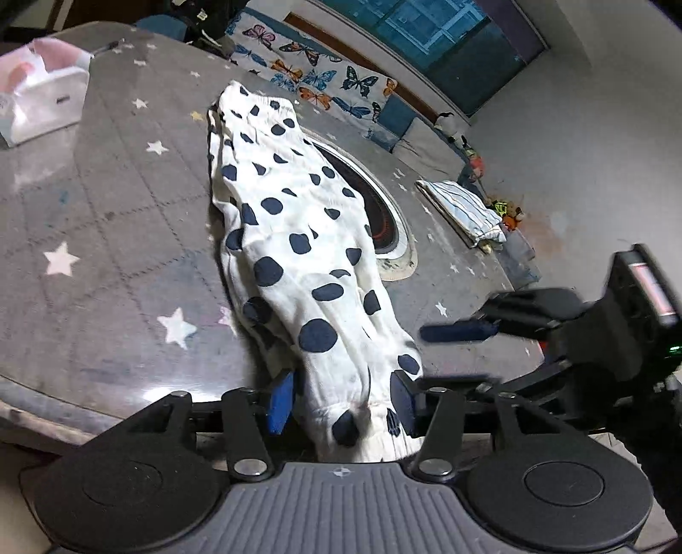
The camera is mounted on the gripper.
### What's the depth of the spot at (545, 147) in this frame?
204 centimetres.

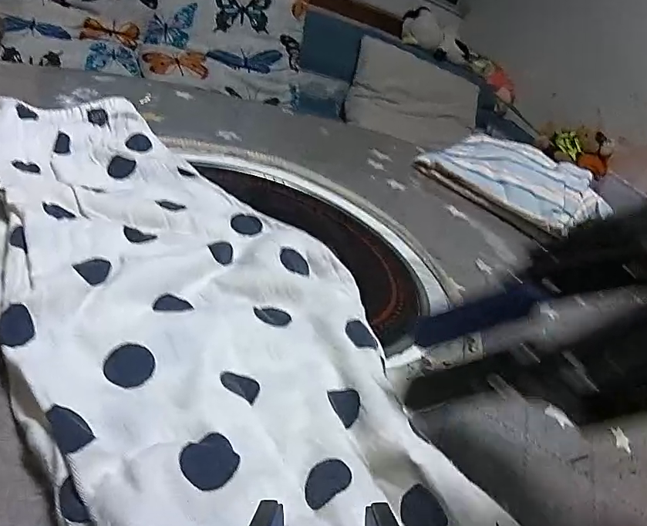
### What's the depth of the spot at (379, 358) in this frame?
29 centimetres.

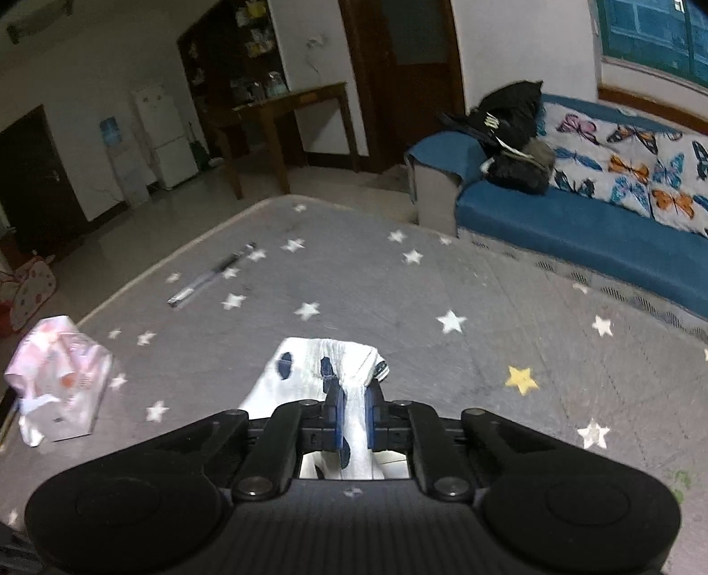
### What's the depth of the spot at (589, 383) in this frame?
21 centimetres.

